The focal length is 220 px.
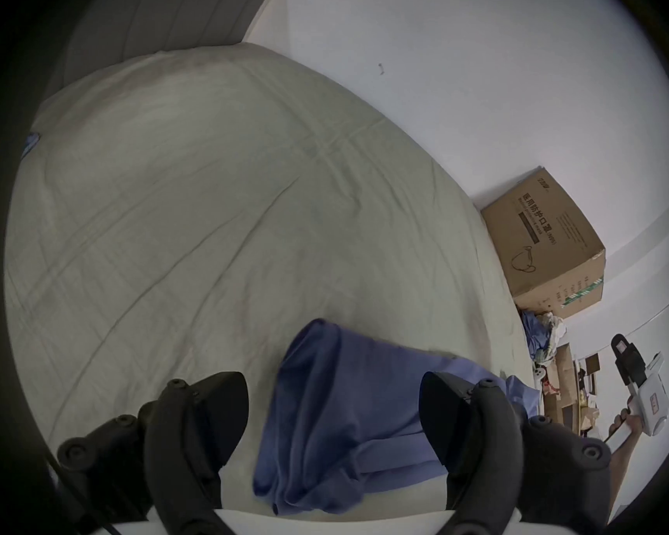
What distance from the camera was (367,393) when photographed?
0.17 meters

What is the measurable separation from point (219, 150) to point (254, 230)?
0.12m

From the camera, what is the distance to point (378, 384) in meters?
0.18

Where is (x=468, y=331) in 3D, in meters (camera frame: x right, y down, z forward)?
(0.245, 0.116, 0.344)

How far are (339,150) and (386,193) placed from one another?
0.382ft

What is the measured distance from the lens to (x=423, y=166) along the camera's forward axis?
27.13 inches

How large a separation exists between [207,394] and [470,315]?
44.5cm

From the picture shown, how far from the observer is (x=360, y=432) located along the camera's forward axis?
0.491 ft

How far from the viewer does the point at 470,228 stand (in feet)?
2.21

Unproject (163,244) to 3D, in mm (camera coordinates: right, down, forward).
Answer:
(-134, -19, 138)

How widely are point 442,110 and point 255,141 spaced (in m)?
0.94

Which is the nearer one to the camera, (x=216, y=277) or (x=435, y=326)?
(x=216, y=277)

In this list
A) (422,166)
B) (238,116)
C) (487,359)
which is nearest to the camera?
(238,116)

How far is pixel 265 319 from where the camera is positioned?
0.531 feet

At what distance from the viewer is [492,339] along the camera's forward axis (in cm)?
40.8

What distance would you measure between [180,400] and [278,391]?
9.3cm

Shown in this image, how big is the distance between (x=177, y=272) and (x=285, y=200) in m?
0.14

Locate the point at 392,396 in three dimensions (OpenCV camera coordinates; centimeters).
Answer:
(5.6, 12.4, 18.4)

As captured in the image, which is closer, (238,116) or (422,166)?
(238,116)

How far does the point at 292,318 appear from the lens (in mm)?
175

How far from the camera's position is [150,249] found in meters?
0.13

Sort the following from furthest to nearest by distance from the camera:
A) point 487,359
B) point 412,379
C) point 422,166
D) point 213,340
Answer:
point 422,166 > point 487,359 > point 412,379 > point 213,340

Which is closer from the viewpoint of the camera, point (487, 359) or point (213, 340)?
point (213, 340)
